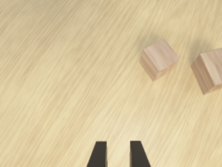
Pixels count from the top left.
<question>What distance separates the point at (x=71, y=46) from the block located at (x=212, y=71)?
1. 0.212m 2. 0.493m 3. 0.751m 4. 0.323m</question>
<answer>1</answer>
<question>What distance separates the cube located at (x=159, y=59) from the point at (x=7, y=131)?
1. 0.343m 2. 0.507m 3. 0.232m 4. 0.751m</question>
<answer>3</answer>
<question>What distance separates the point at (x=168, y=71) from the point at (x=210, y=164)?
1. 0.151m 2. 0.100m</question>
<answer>1</answer>
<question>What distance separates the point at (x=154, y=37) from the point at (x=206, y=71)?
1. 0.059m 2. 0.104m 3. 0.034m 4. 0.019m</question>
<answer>2</answer>
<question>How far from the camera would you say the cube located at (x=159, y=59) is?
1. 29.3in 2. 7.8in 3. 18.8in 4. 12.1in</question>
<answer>4</answer>
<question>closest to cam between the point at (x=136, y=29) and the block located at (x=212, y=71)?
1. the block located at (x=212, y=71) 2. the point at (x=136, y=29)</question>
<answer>1</answer>
